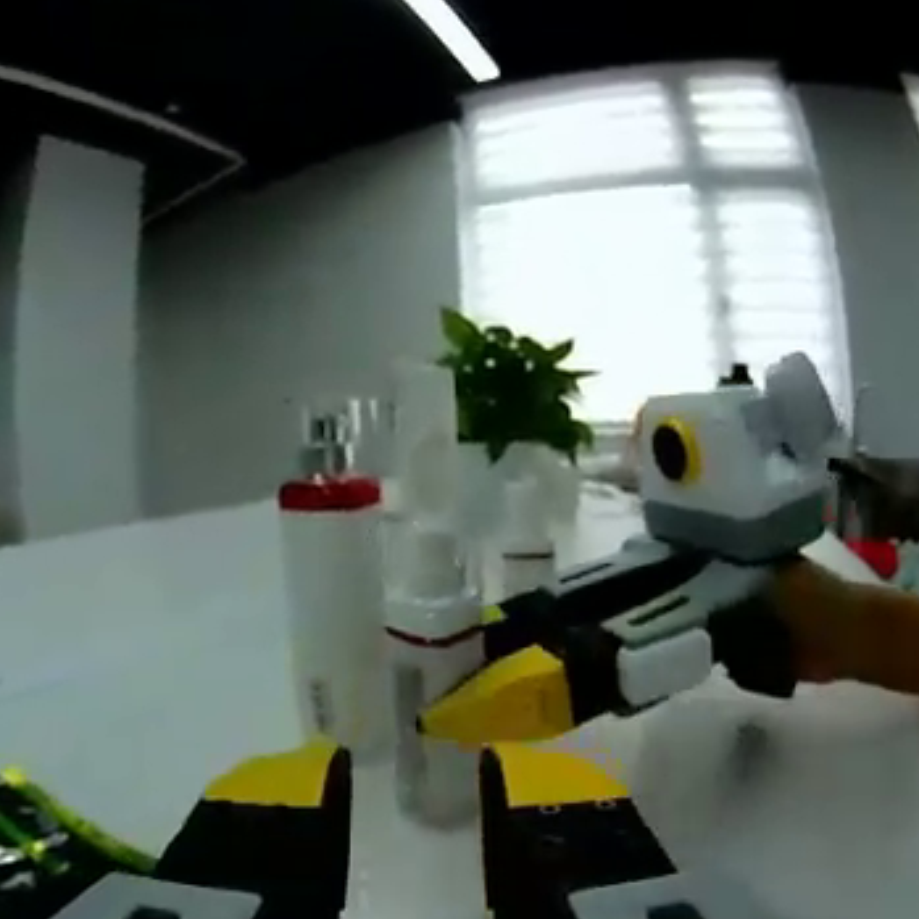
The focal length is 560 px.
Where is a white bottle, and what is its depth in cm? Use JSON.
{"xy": [435, 614], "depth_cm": 17.6}
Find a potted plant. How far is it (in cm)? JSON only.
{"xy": [517, 385], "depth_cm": 94.9}
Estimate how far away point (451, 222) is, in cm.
246.0
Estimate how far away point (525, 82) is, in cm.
220.7
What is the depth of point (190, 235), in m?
3.34
